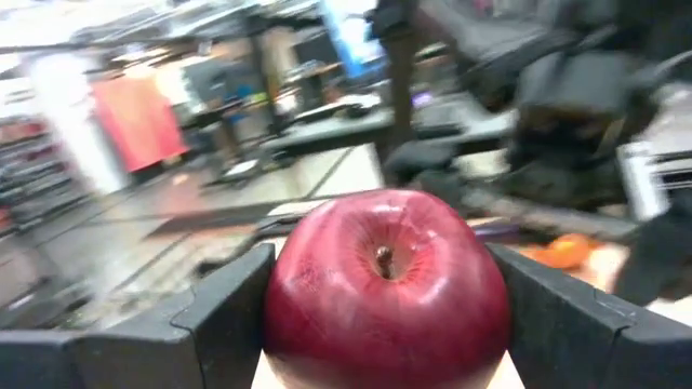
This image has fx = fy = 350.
The camera depth at the spot at pixel (573, 192) is 0.19 m.
Measured from the camera, the red apple located at (385, 286) is 0.08 m away.
The spot at pixel (239, 126) lies at roughly 4.71 m from the camera.
The depth of the spot at pixel (76, 303) is 2.76 m.
In this image, the depth of the spot at pixel (243, 63) is roughly 4.31 m.
